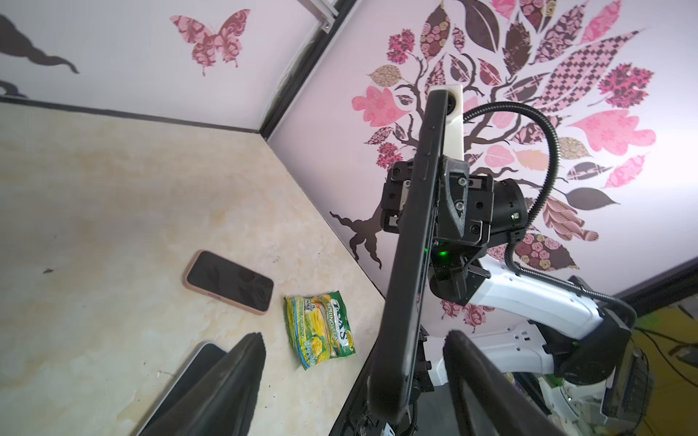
ok so the surface at column 141, row 192 and the surface at column 612, row 112, which one is further away from the camera in this shot Answer: the surface at column 612, row 112
Not the pixel distance, the real one: how far is the surface at column 612, row 112 from the surface at column 280, row 272? Answer: ~809 millimeters
From where this photo was taken, how far away is the surface at column 595, row 270? Answer: ~592 millimeters
